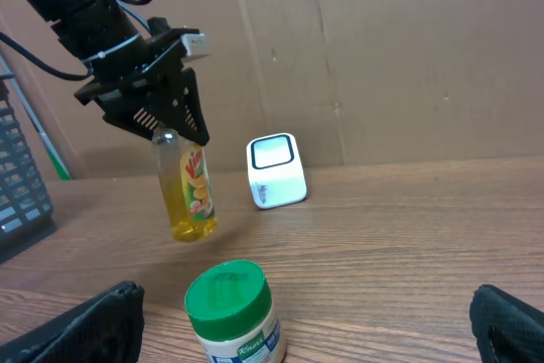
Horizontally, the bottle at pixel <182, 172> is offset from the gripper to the left.
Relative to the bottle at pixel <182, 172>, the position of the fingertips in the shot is lower.
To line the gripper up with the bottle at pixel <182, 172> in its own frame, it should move 0.15 m to the left and 0.07 m down.
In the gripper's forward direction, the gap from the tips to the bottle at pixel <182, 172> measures 0.25 m.
